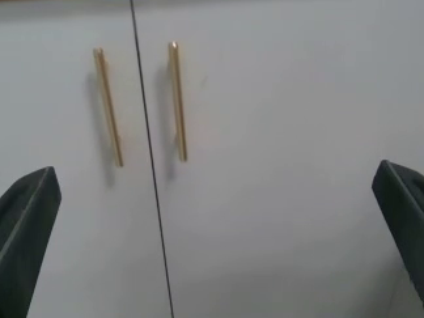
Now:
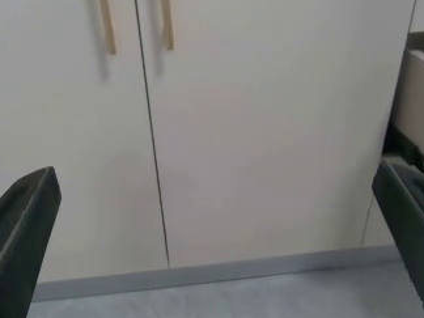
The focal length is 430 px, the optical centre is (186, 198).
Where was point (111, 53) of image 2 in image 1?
[119, 164]
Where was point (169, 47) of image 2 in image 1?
[182, 158]
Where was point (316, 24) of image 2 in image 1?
[344, 125]
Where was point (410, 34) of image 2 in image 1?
out of view
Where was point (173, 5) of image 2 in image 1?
[187, 112]
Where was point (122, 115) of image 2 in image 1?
[128, 218]
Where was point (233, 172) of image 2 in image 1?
[248, 266]
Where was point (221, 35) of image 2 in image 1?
[240, 139]
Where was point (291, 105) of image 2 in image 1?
[313, 203]
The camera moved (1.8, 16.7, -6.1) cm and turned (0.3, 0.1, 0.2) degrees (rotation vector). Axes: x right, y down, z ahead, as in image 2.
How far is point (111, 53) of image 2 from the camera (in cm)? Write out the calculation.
Same point in image 1: (119, 164)
Lens distortion: small
Without the rotation = (119, 164) rotated by (-0.3, -0.1, -0.2) degrees = (118, 166)
Parallax in y = 166 − 53 = 113 px
Pixels from centre = 166 − 198 = -32 px
Depth = (focal length × move down − pixels from centre × move ahead) / parallax = (430 × 16.7 − (-32) × (-6.1)) / 113 = (7181 − 195.2) / 113 = 6985.8 / 113 = 61.8 cm
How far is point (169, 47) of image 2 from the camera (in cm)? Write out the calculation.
Same point in image 1: (182, 158)
Lens distortion: small
Without the rotation = (182, 158) rotated by (-0.3, -0.1, -0.2) degrees = (181, 160)
Parallax in y = 160 − 47 = 113 px
Pixels from centre = 160 − 198 = -38 px
Depth = (focal length × move down − pixels from centre × move ahead) / parallax = (430 × 16.7 − (-38) × (-6.1)) / 113 = (7181 − 231.8) / 113 = 6949.2 / 113 = 61.5 cm
